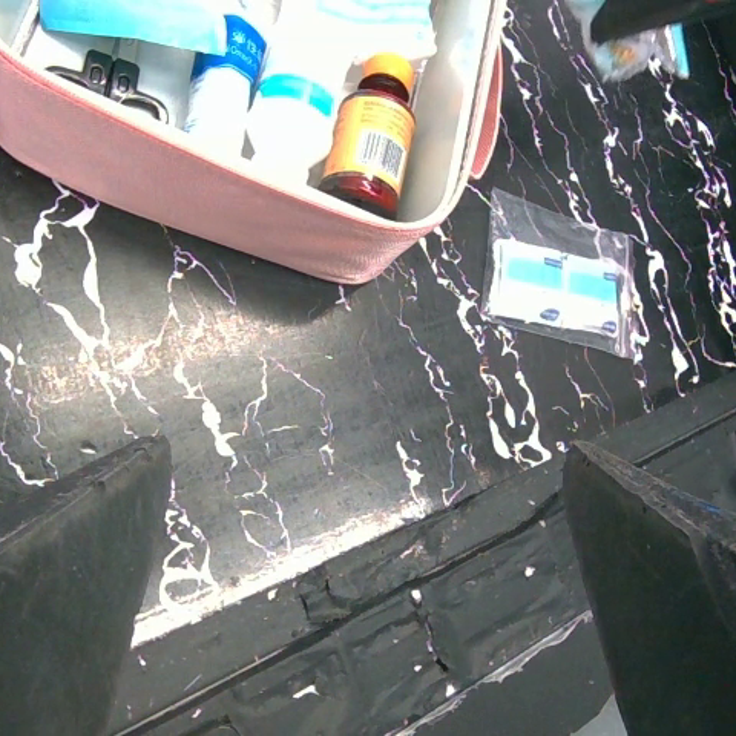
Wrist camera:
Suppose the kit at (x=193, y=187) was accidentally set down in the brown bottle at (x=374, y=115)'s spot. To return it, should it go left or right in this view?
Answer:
Left
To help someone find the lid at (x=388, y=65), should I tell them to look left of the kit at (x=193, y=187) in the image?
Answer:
No
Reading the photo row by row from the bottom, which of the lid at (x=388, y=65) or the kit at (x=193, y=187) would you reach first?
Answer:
The kit
